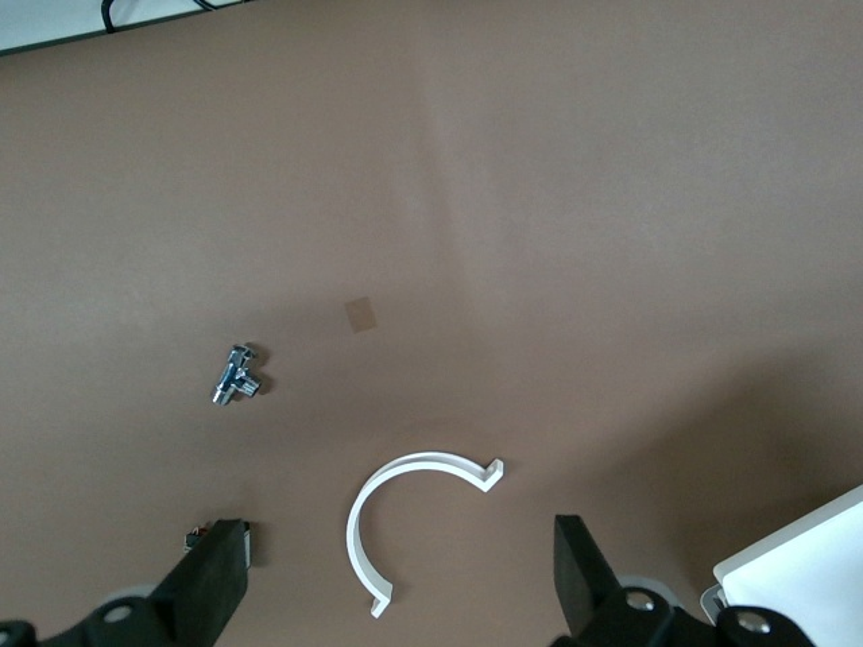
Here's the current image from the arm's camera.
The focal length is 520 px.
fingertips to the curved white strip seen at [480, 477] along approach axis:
0.316 m.
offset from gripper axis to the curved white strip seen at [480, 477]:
Right by 0.052 m, then down by 0.105 m.
